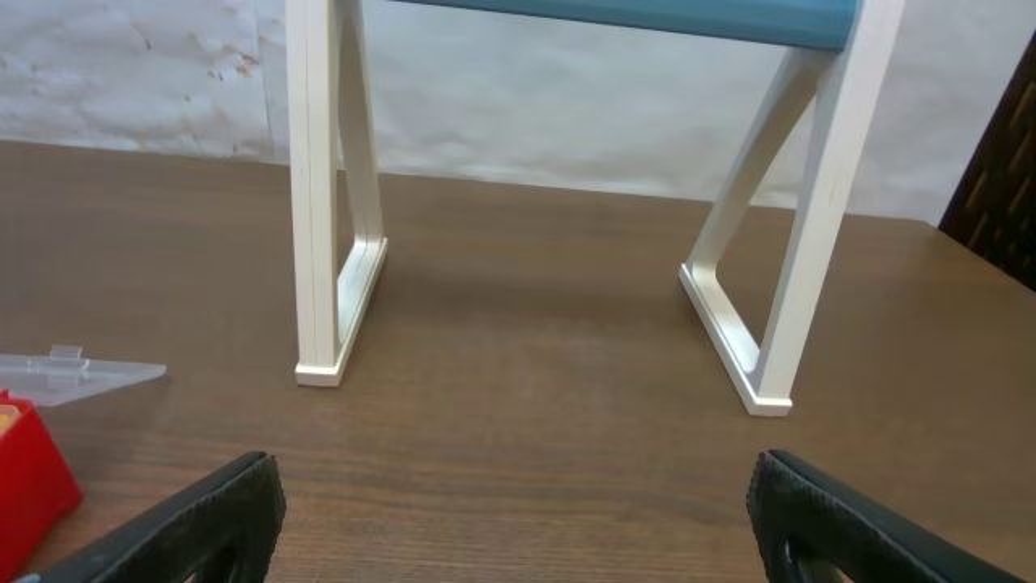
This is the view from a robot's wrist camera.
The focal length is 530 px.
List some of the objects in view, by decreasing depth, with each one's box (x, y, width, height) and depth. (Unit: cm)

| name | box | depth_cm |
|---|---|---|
| dark brown woven object | [940, 39, 96, 251] | 61.6 |
| clear plastic lid | [0, 345, 167, 61] | 30.0 |

